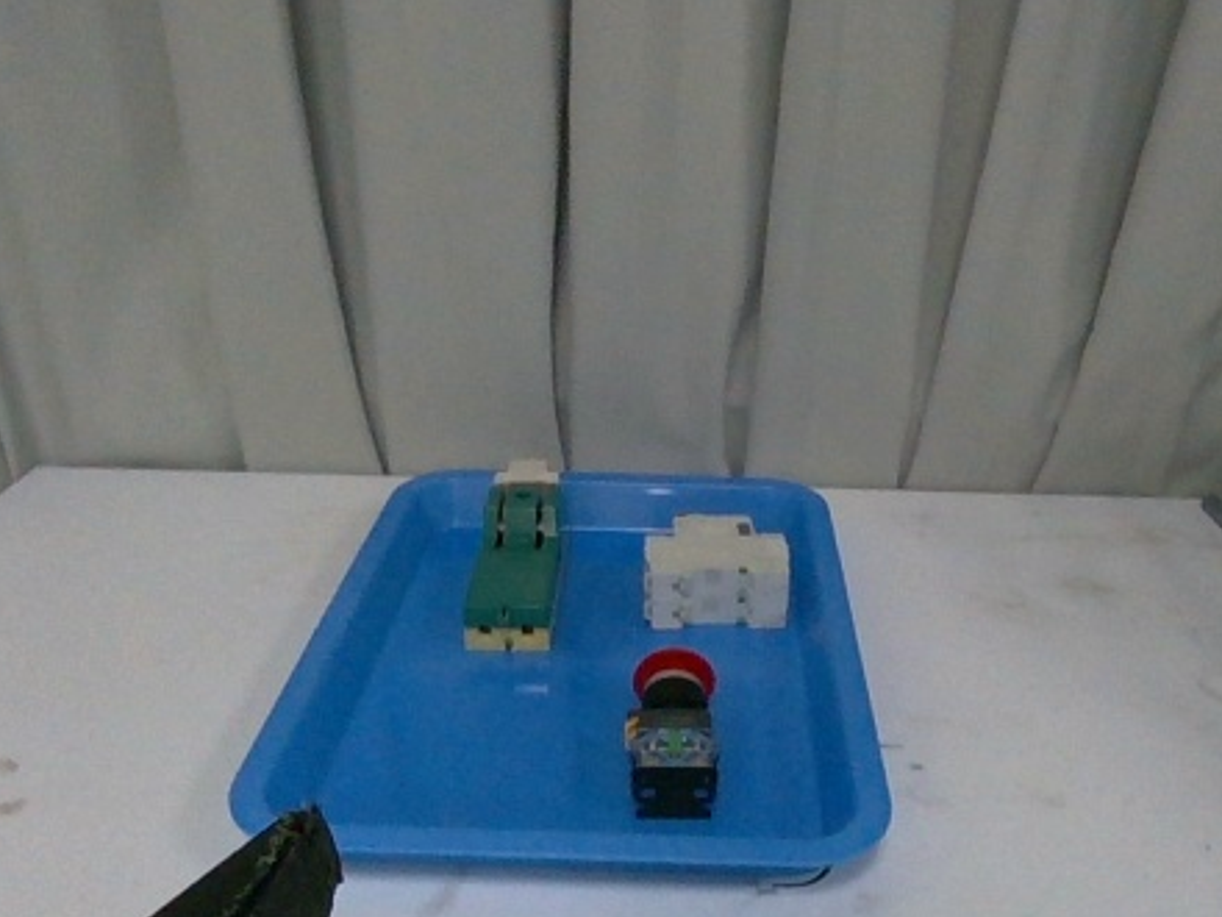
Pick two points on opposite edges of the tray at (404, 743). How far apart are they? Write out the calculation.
Real size: about 25.9 cm
Edge pixels: (301, 658), (865, 685)
Apparent size = sqrt((865 - 301)^2 + (685 - 658)^2) = 565 px
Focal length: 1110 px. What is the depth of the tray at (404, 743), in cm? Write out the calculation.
Depth = focal length * real size / apparent size = 1110 * 25.9 / 565 = 50.9 cm
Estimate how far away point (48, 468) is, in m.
0.753
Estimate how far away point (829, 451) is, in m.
0.714
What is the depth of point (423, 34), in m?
0.572
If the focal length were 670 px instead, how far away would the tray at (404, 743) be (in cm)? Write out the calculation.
Depth = focal length * real size / apparent size = 670 * 25.9 / 565 = 30.7 cm
